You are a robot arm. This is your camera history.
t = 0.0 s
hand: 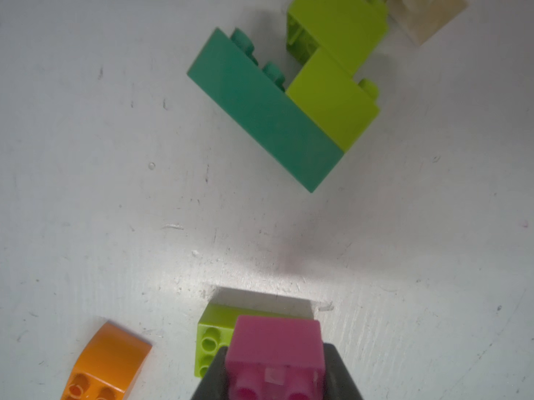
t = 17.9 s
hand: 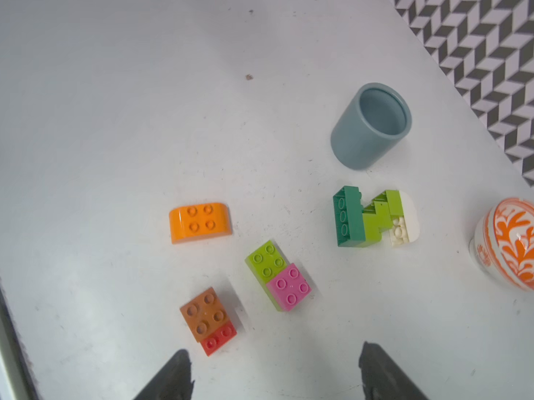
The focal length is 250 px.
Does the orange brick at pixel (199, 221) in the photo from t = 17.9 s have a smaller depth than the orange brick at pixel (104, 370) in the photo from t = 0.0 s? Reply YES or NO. NO
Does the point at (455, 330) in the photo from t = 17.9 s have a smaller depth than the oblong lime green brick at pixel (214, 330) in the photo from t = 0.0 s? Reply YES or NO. NO
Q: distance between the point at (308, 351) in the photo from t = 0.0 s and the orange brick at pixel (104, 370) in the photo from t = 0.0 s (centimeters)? About 12.3 centimetres
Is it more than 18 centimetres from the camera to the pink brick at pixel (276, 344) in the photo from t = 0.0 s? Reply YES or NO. NO
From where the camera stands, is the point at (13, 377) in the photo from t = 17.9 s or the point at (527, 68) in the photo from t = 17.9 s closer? The point at (13, 377) in the photo from t = 17.9 s
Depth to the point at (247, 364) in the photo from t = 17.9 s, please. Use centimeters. About 23.1 centimetres
